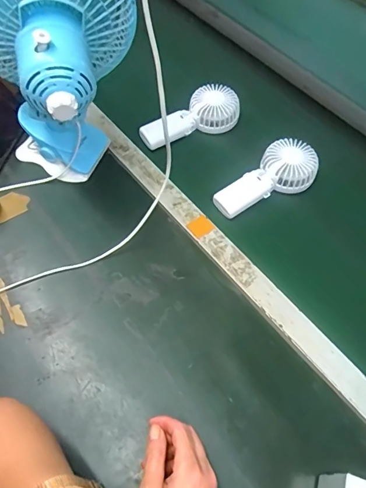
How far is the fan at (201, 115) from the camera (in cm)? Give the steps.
Endpoints: (139, 128), (240, 103)
True size ≈ 17.8 cm
Size in the image = √((240 - 139)² + (128 - 103)²) = 104 px
Focal length ≈ 390 px
Depth = focal length × true size / size in the image = 390 × 17.8 / 104 = 66.8 cm
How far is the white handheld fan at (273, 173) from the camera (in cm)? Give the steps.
Endpoints: (229, 219), (311, 146)
True size ≈ 16.9 cm
Size in the image = √((311 - 229)² + (219 - 146)²) = 110 px
Depth = focal length × true size / size in the image = 390 × 16.9 / 110 = 59.9 cm
